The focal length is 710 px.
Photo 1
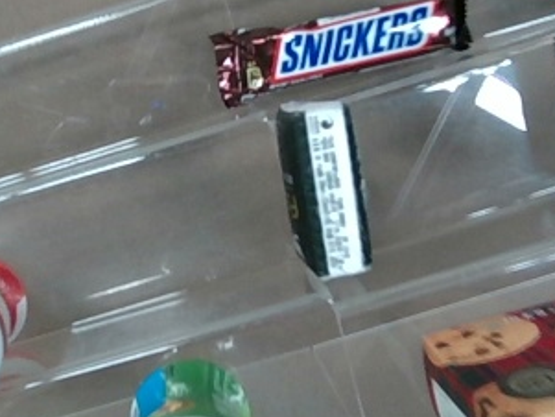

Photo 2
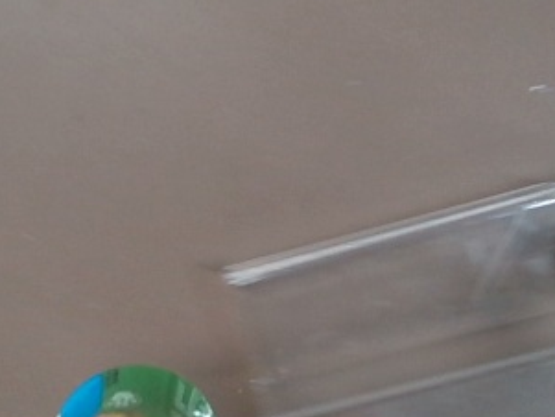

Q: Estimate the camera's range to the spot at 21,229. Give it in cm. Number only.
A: 49.0
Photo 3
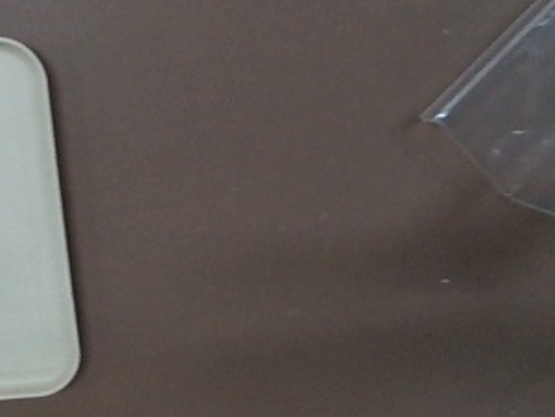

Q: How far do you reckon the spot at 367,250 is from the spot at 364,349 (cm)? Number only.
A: 7.9
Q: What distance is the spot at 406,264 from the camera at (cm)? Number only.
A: 55.5
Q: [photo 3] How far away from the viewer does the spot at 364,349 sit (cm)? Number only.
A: 56.1
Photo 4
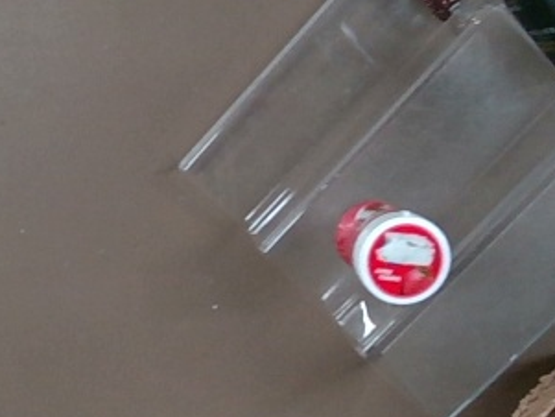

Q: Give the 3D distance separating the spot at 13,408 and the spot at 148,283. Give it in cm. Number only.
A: 16.6
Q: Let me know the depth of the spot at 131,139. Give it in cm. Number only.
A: 57.6
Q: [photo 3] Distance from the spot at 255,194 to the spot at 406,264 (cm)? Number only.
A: 12.7
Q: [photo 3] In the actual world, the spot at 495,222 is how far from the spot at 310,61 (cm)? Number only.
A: 18.4
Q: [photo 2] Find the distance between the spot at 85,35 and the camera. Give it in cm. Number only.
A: 48.3
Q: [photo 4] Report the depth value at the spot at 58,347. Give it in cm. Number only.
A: 59.2
